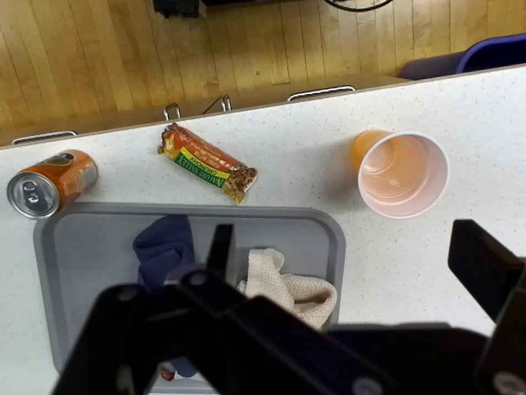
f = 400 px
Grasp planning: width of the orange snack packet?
42mm
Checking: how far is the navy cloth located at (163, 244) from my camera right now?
530mm
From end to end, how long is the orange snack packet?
123mm
